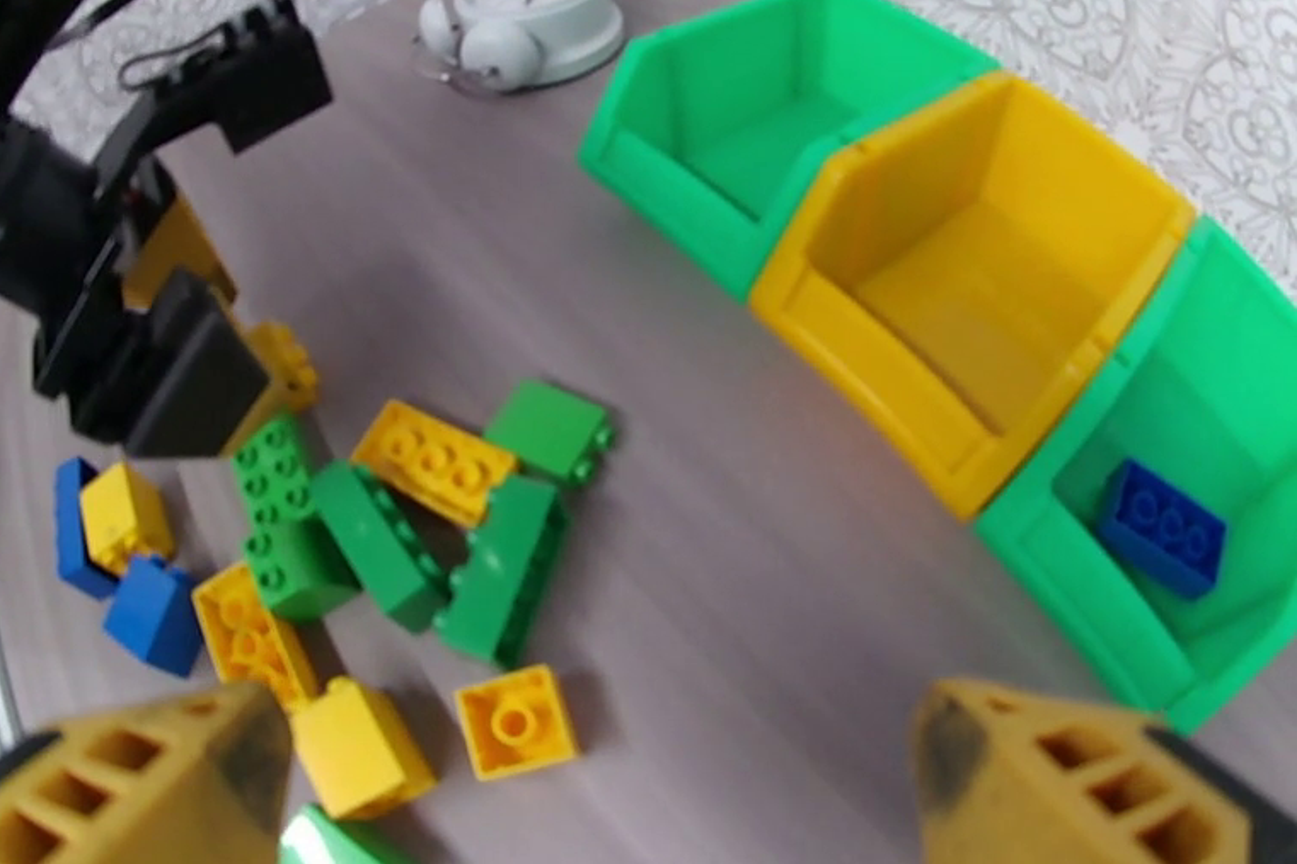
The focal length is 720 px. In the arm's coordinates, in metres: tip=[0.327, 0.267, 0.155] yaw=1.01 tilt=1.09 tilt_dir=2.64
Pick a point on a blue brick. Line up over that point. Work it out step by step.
Blue brick: pixel (1164, 527)
Going straight down, the gripper lands at: (671, 783)
Offset right in the image ≈ 0.204 m
Offset up in the image ≈ 0.062 m
Image right, in the arm's axes = (cos(yaw), sin(yaw)) = (cos(1.01), sin(1.01)) = (0.532, 0.847)
Image up, in the arm's axes = (-sin(yaw), cos(yaw)) = (-0.847, 0.532)
Move = offset right × image right + offset up × image up = 0.204 × (0.532, 0.847) + 0.062 × (-0.847, 0.532) = (0.056, 0.206) m
New position = tip + move = (0.327, 0.267) + (0.056, 0.206) = (0.383, 0.473) m
Length of the move = √(0.056² + 0.206²) = 0.213 m
Lined up before moving (within 0.02 m)? 0.213 ≥ 0.02, so no
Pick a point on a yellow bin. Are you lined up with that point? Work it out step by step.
Yellow bin: pixel (989, 242)
Going straight down, the gripper lands at: (671, 783)
Offset right in the image ≈ 0.173 m
Offset up in the image ≈ 0.227 m
Image right, in the arm's axes = (cos(yaw), sin(yaw)) = (cos(1.01), sin(1.01)) = (0.532, 0.847)
Image up, in the arm's axes = (-sin(yaw), cos(yaw)) = (-0.847, 0.532)
Move = offset right × image right + offset up × image up = 0.173 × (0.532, 0.847) + 0.227 × (-0.847, 0.532) = (-0.100, 0.267) m
New position = tip + move = (0.327, 0.267) + (-0.100, 0.267) = (0.227, 0.534) m
Length of the move = √((-0.100)² + 0.267²) = 0.285 m
Lined up (within 0.02 m)? 0.285 ≥ 0.02, so no
